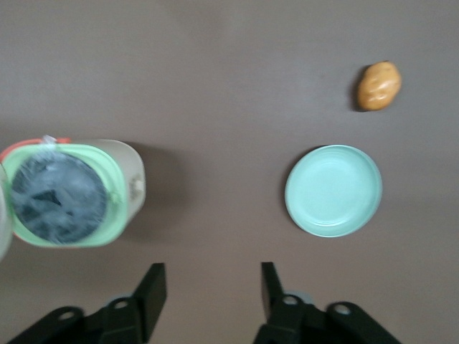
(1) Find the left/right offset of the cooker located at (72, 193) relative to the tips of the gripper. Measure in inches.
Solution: Left: 8.8 in
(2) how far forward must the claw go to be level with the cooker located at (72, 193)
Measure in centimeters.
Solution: 24.0 cm
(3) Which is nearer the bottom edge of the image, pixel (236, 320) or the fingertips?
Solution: Pixel (236, 320)
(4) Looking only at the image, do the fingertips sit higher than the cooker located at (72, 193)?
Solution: No
